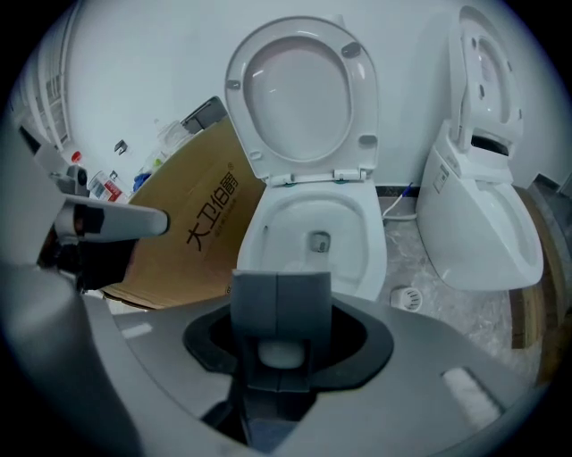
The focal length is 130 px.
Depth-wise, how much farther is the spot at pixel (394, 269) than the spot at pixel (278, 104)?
around 257 mm
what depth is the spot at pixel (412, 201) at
around 638 mm
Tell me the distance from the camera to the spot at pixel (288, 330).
around 63 mm
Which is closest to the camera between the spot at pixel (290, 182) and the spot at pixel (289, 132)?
the spot at pixel (289, 132)
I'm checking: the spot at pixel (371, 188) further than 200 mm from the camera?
yes
